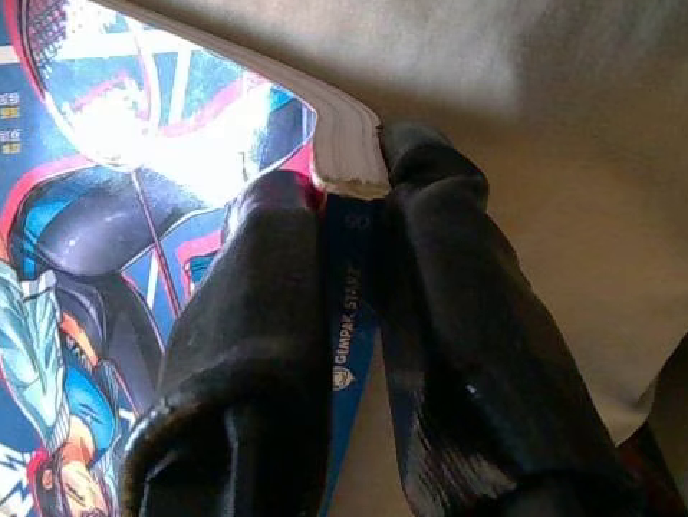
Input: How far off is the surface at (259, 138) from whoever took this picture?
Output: 4.9 in
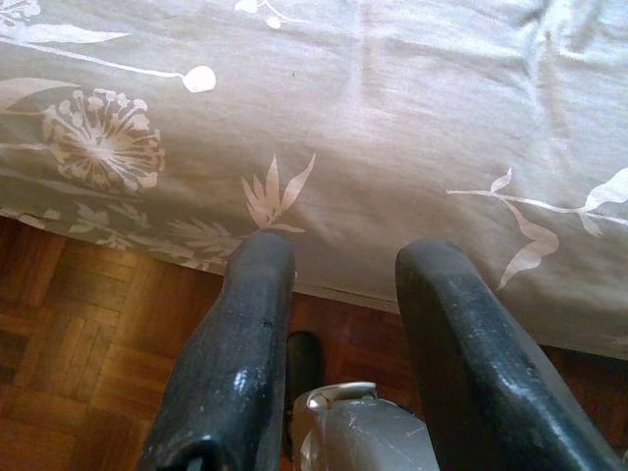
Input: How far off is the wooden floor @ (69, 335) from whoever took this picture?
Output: 25.7 in
